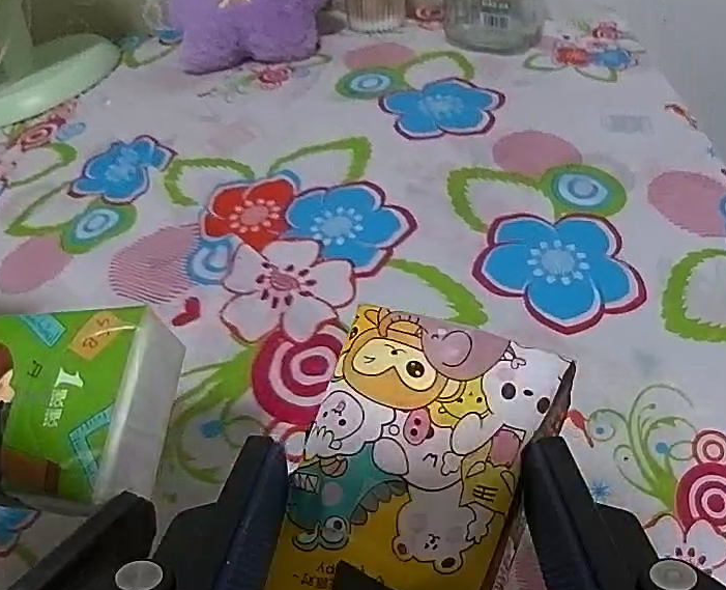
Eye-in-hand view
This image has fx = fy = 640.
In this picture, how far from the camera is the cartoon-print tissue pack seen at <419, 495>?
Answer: about 11.5 centimetres
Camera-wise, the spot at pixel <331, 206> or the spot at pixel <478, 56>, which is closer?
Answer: the spot at pixel <331, 206>
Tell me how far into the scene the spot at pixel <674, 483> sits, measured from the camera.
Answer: about 20.3 centimetres
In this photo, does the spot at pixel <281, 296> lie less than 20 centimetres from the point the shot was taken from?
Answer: nope
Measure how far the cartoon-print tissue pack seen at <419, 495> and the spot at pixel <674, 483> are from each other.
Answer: about 13.8 centimetres
